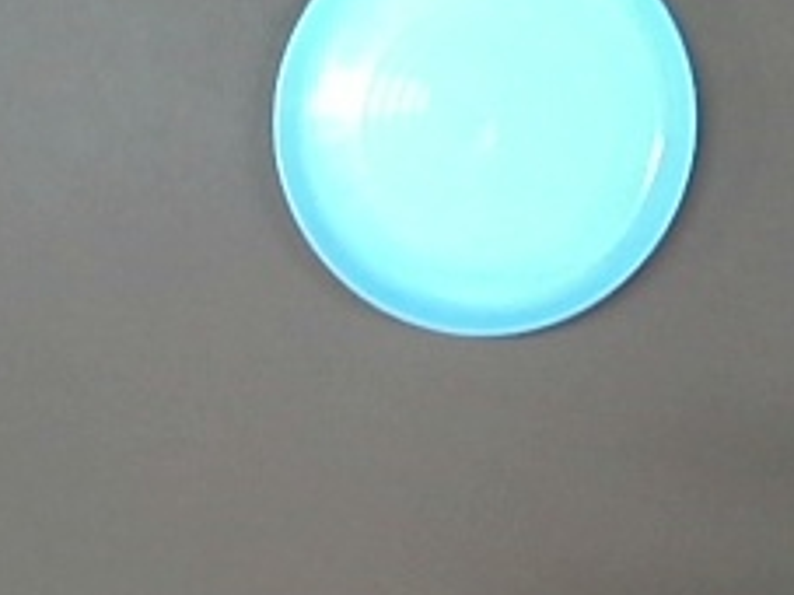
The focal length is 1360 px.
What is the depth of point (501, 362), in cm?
62.3
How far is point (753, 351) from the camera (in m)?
0.62
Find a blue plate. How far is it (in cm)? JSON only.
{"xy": [487, 124], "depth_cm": 60.6}
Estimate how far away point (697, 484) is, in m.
0.62
